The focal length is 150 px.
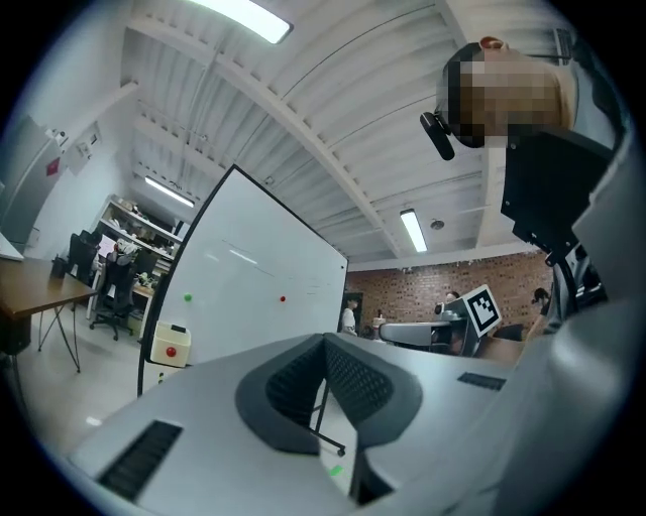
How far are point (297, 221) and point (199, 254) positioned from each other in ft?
2.292

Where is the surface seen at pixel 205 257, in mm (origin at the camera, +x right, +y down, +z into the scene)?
(-543, 14, 591)

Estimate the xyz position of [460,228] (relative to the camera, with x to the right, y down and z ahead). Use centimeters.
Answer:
(317.9, -61.5, 283.8)

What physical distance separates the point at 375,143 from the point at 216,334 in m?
2.522

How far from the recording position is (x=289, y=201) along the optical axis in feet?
10.462

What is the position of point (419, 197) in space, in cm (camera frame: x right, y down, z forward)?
(171.5, -104.5, 240.7)

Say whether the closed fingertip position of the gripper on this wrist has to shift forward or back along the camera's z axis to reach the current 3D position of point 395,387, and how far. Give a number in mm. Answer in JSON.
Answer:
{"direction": "back", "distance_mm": 59}

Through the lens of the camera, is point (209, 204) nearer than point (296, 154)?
Yes

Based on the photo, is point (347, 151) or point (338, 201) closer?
point (347, 151)

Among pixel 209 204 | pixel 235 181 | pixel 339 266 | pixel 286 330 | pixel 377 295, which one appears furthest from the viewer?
pixel 377 295

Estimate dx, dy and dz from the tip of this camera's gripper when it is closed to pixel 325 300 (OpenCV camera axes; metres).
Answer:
(-0.001, 0.356, 1.197)

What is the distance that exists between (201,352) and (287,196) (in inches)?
120.10

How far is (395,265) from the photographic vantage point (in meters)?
4.139

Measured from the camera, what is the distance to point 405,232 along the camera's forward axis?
343.7 centimetres

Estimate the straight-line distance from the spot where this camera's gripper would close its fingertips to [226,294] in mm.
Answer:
742

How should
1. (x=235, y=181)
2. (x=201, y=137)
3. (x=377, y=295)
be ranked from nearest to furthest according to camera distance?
(x=235, y=181), (x=201, y=137), (x=377, y=295)

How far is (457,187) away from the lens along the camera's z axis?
1986 millimetres

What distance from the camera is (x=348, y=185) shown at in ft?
7.341

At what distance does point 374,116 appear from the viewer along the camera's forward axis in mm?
1404

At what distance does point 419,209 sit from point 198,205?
566.4 cm

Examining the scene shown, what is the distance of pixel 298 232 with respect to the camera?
1.114m

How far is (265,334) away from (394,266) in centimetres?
407.9

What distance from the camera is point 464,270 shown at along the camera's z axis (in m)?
2.906

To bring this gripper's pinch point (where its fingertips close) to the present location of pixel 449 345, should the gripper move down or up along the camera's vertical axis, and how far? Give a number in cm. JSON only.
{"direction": "down", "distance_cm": 7.3}

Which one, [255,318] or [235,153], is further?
[235,153]

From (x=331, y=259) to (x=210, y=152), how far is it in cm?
299.5

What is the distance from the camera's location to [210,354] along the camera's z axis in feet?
1.754
